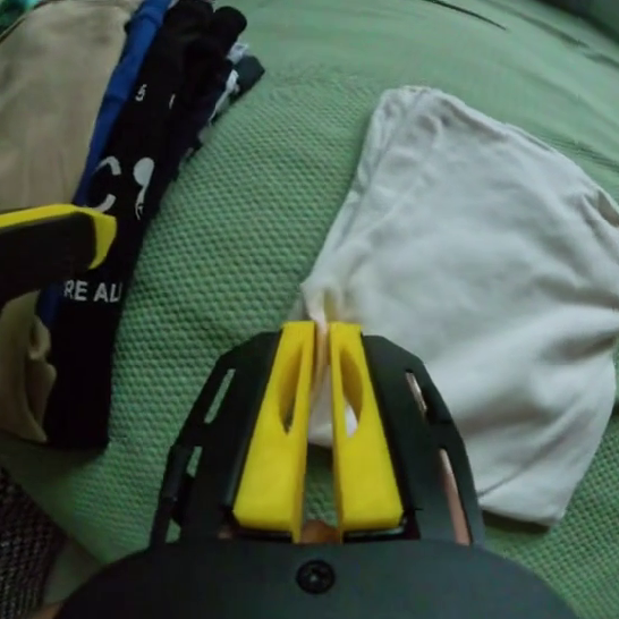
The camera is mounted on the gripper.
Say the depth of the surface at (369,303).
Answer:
approx. 20 cm
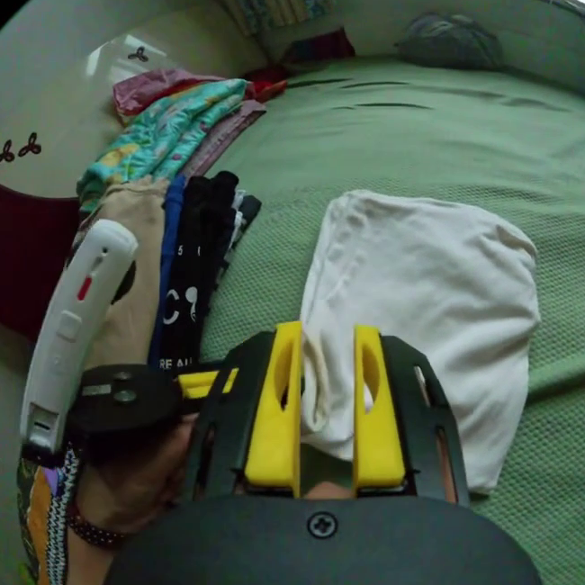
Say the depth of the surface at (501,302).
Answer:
approx. 20 cm
